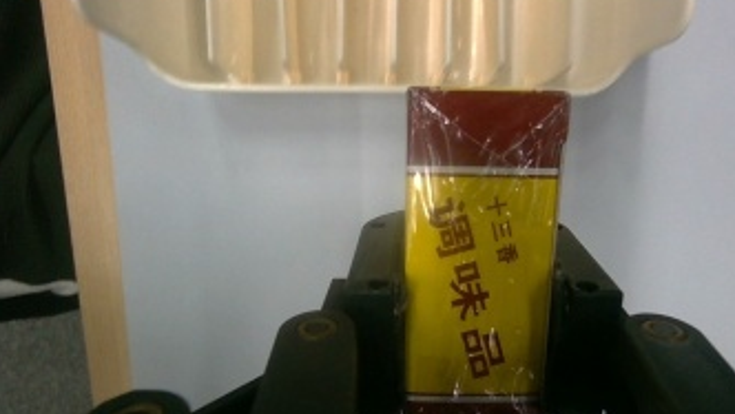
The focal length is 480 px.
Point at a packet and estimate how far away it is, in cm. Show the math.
Location: (488, 136)
Edges: (407, 272), (550, 275)
Size in pixels = √((550 - 407)² + (275 - 272)²) = 143 px
Actual size ≈ 2.4 cm
Distance = focal length × actual size / size in pixels = 480 × 2.4 / 143 = 8.1 cm
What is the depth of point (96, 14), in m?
0.178
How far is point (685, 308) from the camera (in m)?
0.319
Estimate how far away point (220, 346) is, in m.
0.289
